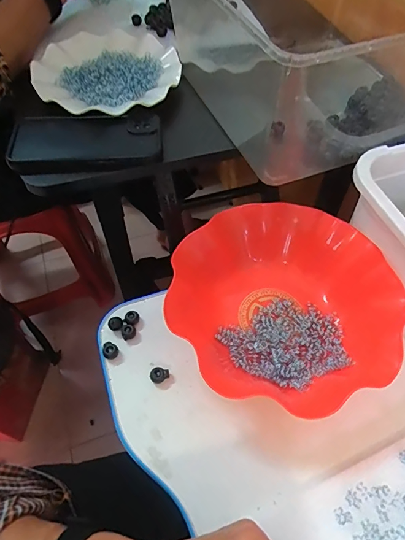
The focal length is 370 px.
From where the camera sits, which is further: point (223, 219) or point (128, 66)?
point (128, 66)

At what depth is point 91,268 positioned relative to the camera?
103.6cm

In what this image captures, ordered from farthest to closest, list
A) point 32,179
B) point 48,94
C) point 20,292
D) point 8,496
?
1. point 20,292
2. point 48,94
3. point 32,179
4. point 8,496

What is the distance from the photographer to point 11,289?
1270 millimetres

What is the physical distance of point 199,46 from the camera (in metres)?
0.505

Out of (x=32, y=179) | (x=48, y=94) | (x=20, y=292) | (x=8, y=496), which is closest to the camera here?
(x=8, y=496)

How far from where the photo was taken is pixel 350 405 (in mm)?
368

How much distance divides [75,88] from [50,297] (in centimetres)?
71.5

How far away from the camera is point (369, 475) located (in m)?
0.322

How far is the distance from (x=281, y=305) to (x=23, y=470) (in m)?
0.299

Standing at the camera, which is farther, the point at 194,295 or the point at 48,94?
the point at 48,94

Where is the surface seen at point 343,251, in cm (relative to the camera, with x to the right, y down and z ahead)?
(15.4, -2.0, 40.8)

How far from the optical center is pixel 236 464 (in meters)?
0.339

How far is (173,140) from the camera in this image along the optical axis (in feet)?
1.472

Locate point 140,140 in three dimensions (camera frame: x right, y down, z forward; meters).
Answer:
(-0.071, -0.147, 0.424)

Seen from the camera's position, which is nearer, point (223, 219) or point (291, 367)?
point (291, 367)

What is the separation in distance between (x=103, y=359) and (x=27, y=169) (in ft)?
0.717

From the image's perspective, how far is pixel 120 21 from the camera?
55.9 centimetres

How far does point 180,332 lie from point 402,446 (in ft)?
0.736

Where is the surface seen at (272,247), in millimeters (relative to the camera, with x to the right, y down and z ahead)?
(81, -26, 437)

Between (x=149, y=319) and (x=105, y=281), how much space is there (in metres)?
0.695

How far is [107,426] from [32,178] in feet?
2.526

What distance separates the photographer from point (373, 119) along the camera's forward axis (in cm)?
43.0
